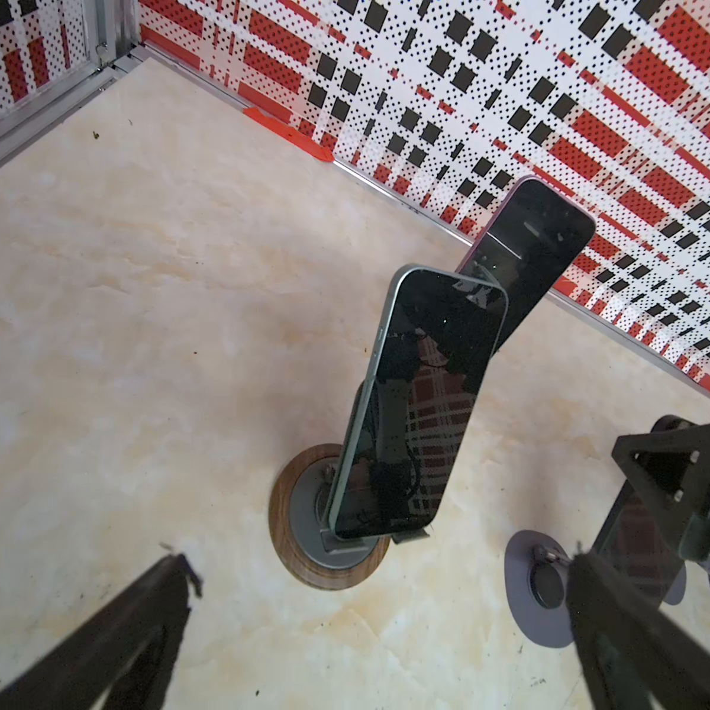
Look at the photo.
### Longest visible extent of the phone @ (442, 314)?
Based on the photo, the length of the phone @ (442, 314) is estimated at 5.7 inches.

